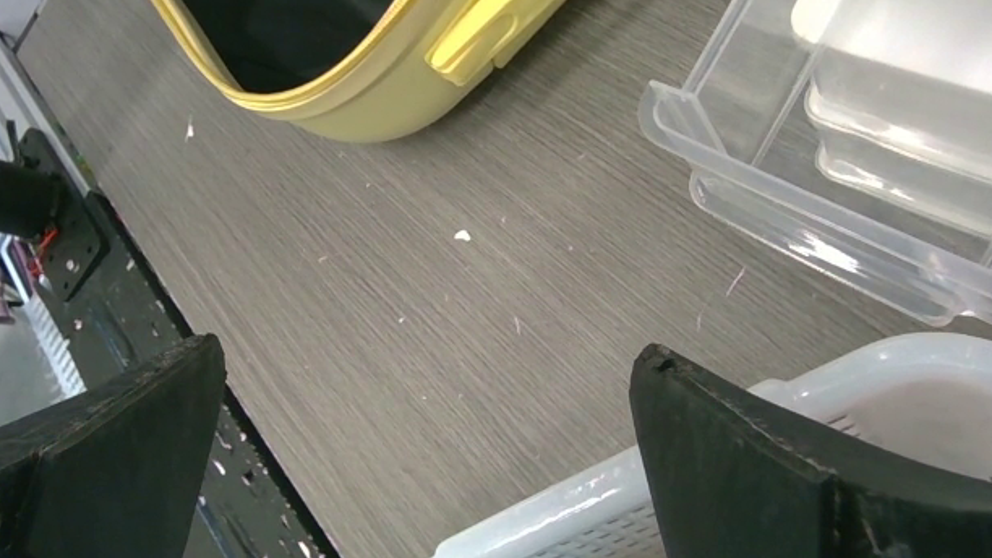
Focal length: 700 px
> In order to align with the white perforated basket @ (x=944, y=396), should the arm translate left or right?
right
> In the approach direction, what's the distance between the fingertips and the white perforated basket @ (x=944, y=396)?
2 cm
